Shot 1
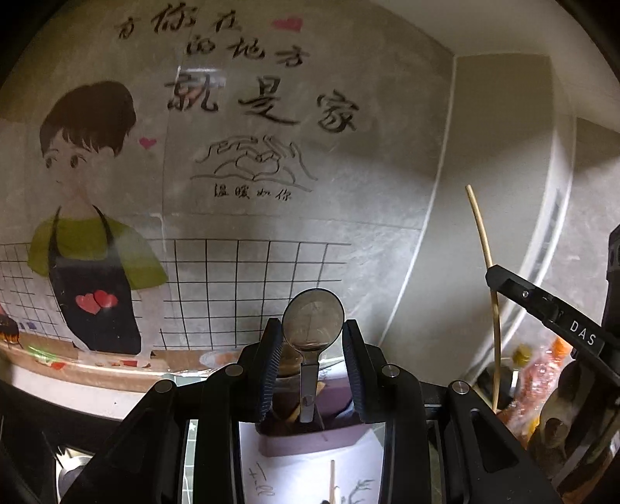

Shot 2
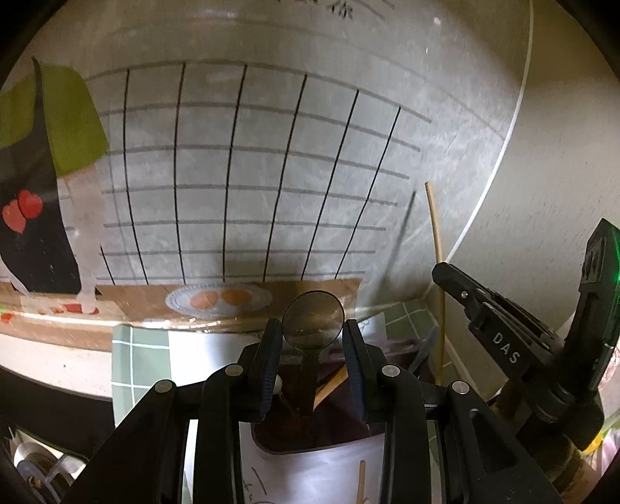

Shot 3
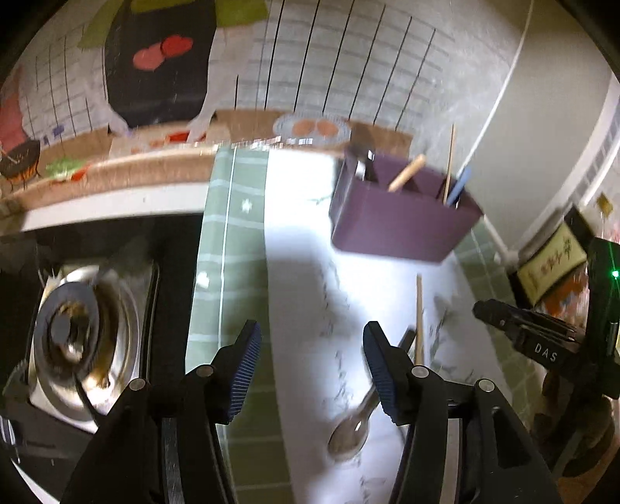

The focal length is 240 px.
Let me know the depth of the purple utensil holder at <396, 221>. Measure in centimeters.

about 25.1 cm

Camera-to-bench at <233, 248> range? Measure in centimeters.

about 26.0 cm

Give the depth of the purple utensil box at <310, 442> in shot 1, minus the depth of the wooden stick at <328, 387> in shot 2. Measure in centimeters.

8.3 cm

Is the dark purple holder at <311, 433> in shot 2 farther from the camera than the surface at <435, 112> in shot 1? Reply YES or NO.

NO

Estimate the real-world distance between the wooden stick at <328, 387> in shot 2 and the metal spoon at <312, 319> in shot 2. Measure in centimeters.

about 11.6 cm

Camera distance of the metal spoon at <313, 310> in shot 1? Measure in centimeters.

about 12.5 cm

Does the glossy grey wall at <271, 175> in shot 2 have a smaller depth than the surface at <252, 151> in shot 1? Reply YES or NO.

YES

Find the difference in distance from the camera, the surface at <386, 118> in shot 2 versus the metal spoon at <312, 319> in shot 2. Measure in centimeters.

about 3.8 cm

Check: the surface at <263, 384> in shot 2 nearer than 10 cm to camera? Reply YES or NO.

YES

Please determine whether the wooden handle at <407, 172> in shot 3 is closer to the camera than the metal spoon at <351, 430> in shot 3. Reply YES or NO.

NO

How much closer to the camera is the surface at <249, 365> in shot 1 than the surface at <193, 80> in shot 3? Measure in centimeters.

12.8 cm

